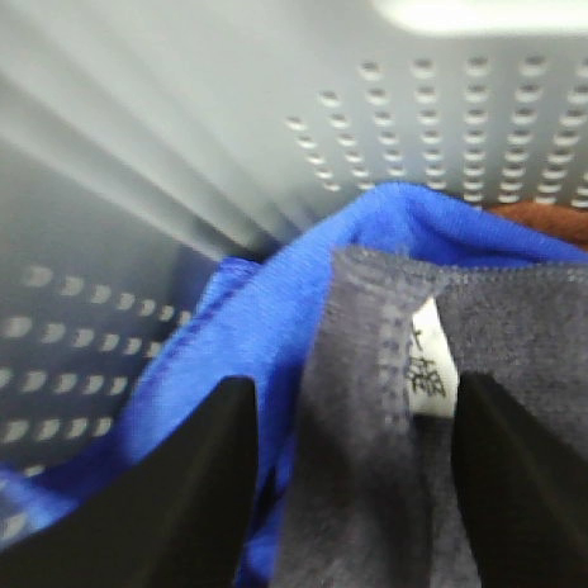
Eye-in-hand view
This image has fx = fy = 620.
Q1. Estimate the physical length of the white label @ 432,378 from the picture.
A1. 2cm.

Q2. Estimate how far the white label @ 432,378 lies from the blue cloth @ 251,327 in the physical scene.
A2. 5cm.

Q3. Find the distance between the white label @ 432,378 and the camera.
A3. 14cm.

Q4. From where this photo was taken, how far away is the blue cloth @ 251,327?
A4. 16cm.

